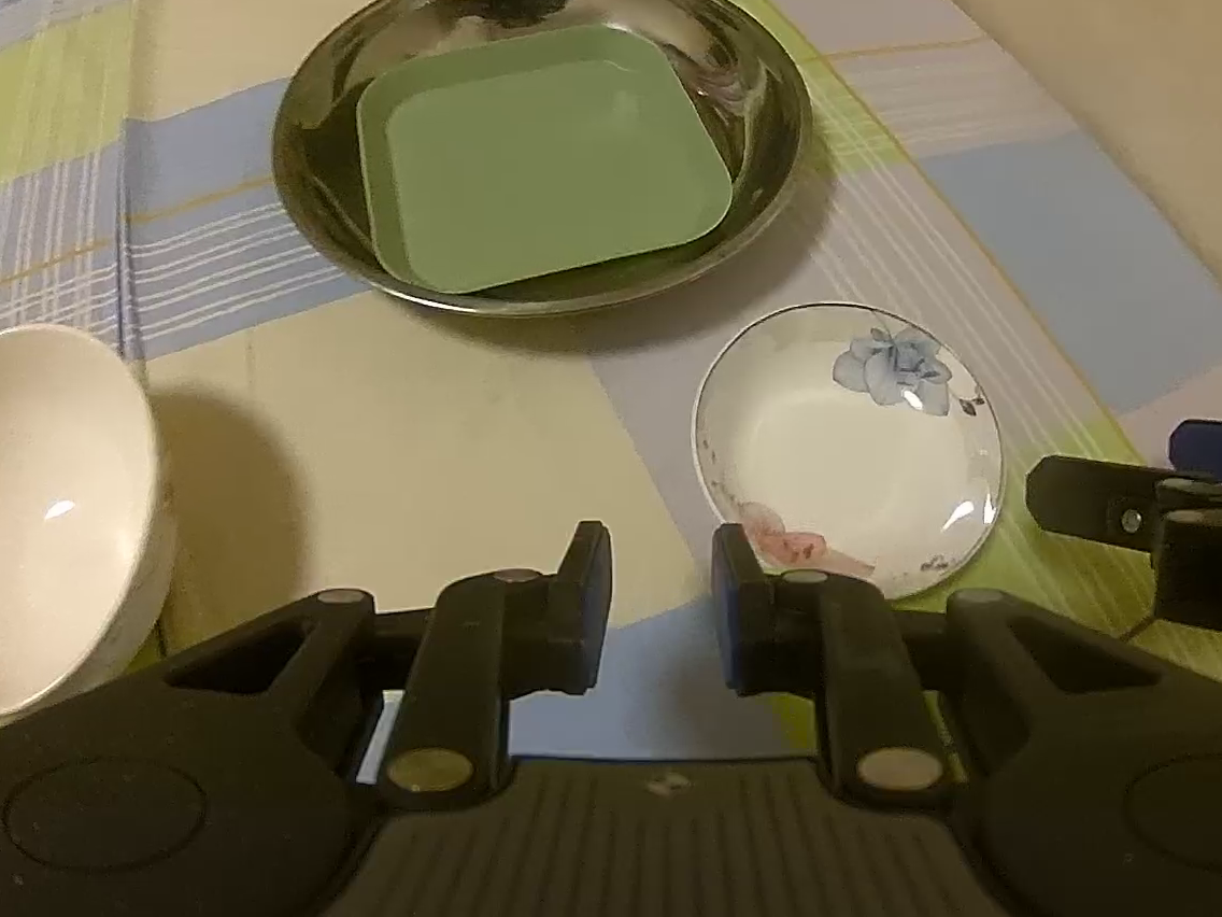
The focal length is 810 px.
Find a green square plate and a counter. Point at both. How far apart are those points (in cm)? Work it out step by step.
Green square plate: pixel (546, 159), depth ≈ 32.7 cm
Counter: pixel (42, 116), depth ≈ 33.2 cm
Difference in the image plane ≈ 29.9 cm
Depth difference = 33.2 - 32.7 = 0.5 cm
Distance = √(difference in the image plane² + depth difference²) = √(29.9² + 0.5²) = 29.9 cm
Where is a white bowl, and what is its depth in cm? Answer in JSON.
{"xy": [8, 512], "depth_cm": 19.7}
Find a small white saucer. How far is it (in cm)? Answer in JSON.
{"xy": [849, 448], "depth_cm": 27.1}
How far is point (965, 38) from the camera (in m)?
0.418
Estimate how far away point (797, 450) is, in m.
0.268
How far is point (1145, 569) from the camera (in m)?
0.251
